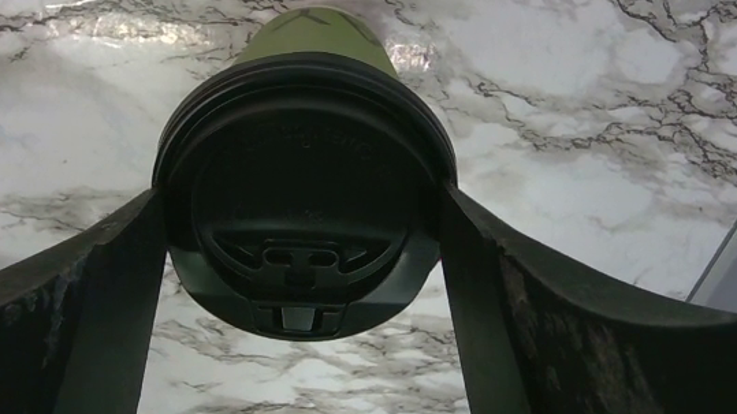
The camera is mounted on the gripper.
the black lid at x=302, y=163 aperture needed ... 7.6 cm
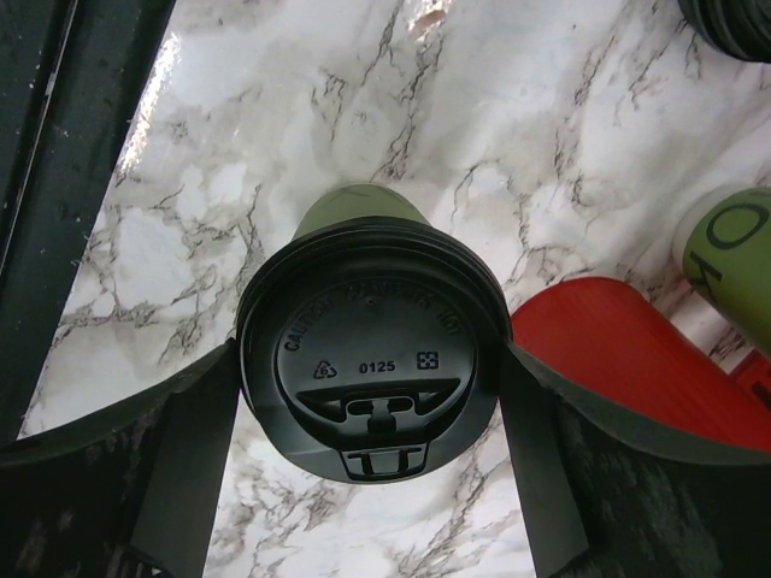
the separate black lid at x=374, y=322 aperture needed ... 8.0 cm
